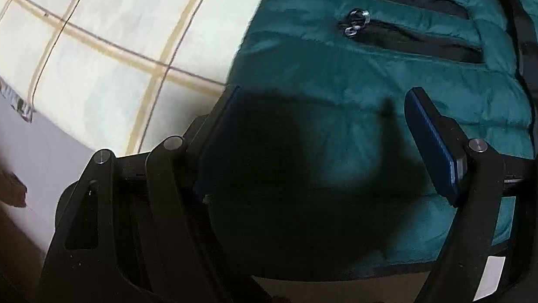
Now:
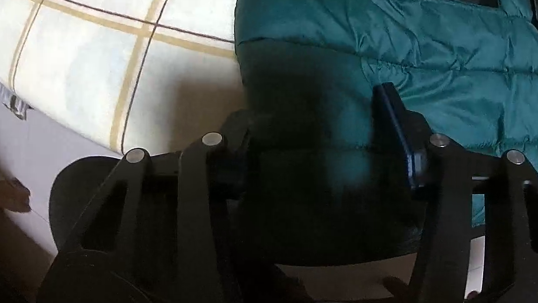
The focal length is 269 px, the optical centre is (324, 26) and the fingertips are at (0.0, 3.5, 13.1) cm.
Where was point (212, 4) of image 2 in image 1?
[218, 52]
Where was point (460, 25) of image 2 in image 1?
[441, 81]
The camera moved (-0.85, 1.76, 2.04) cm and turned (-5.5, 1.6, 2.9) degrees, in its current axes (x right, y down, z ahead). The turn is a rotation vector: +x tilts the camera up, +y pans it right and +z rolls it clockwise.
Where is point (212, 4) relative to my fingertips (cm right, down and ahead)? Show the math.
Match in image 1: (218, 52)
Lens distortion: too large to triangulate
Depth by eye ≈ 14.5 cm
Right of the camera ≈ -6.4 cm
Down from the camera ≈ -1.3 cm
From the fingertips = (right, down, depth) - fingertips = (-6.4, -1.3, 14.5) - (0.0, 3.5, 13.1) = (-6.4, -4.8, 1.4) cm
Between the fingers? no
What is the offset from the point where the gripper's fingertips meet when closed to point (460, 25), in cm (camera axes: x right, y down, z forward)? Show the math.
Match in image 1: (441, 81)
Lens distortion: too large to triangulate
Depth by eye ≈ 13.6 cm
Right of the camera ≈ 7.6 cm
Down from the camera ≈ -0.1 cm
From the fingertips = (right, down, depth) - fingertips = (7.6, -0.1, 13.6) - (0.0, 3.5, 13.1) = (7.6, -3.6, 0.5) cm
Between the fingers? no
